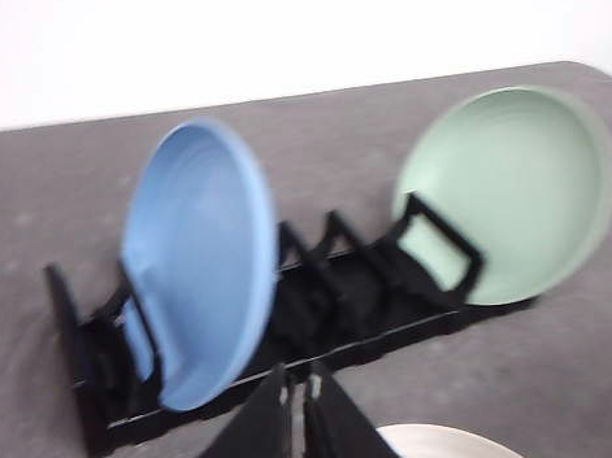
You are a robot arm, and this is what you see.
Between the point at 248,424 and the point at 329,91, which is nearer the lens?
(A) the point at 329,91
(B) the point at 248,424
(B) the point at 248,424
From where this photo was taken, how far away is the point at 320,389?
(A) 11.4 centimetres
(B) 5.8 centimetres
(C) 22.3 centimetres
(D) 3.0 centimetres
(A) 11.4 centimetres
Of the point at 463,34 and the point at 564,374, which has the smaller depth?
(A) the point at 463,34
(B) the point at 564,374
(B) the point at 564,374
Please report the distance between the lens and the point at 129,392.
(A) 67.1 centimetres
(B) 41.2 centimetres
(B) 41.2 centimetres
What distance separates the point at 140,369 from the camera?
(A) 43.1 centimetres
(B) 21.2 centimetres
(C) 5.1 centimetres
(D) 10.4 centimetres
(A) 43.1 centimetres
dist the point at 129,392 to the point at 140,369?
2.3 centimetres
